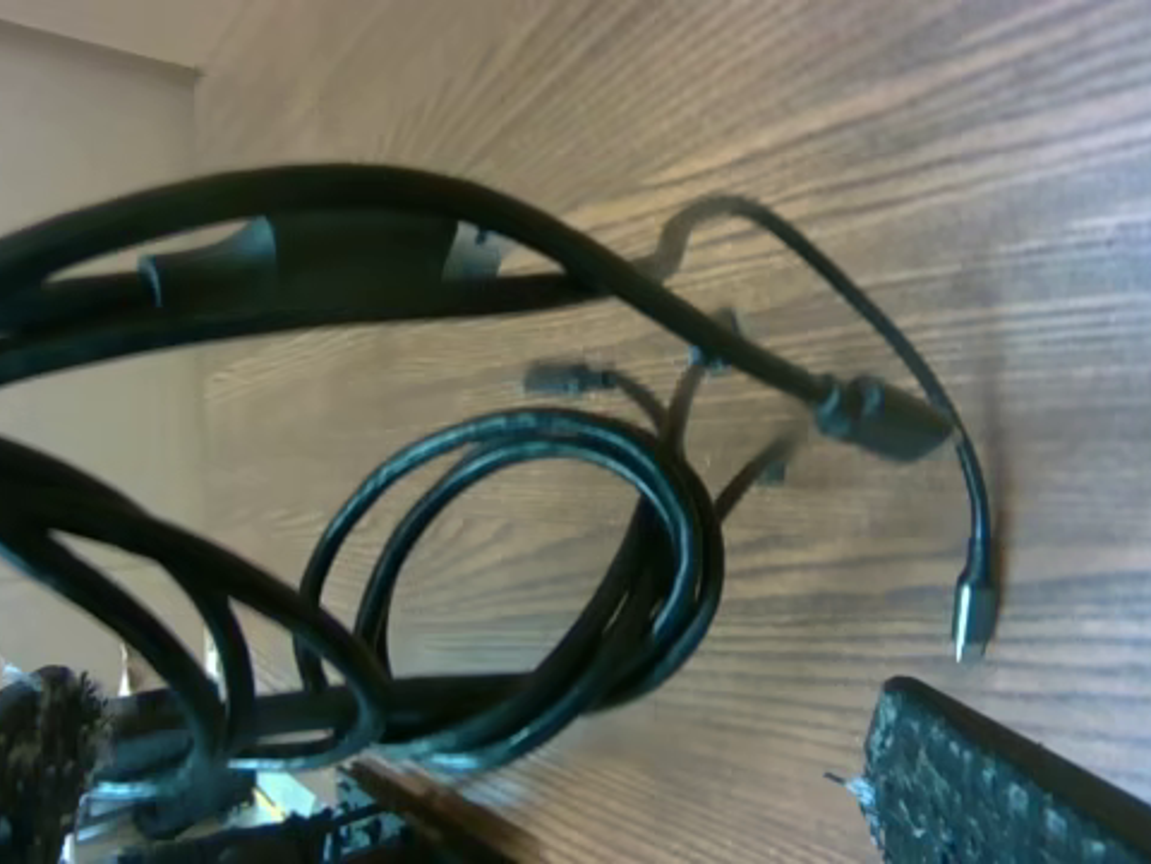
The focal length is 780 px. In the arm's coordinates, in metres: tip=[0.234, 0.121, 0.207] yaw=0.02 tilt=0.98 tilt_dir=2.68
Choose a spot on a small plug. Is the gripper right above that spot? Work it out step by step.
Small plug: at (557, 380)
Going straight down, the gripper lands at: (1091, 535)
Error right in the image ≈ -0.243 m
Error up in the image ≈ 0.050 m
Image right, in the arm's axes = (cos(yaw), sin(yaw)) = (cos(0.02), sin(0.02)) = (1.000, 0.020)
Image up, in the arm's axes = (-sin(yaw), cos(yaw)) = (-0.020, 1.000)
Move = error right × image right + error up × image up = -0.243 × (1.000, 0.020) + 0.050 × (-0.020, 1.000) = (-0.244, 0.045) m
New position = tip + move = (0.234, 0.121) + (-0.244, 0.045) = (-0.010, 0.166) m
Distance to move = √((-0.244)² + 0.045²) = 0.248 m
Lined up (within 0.02 m)? 0.248 ≥ 0.02, so no
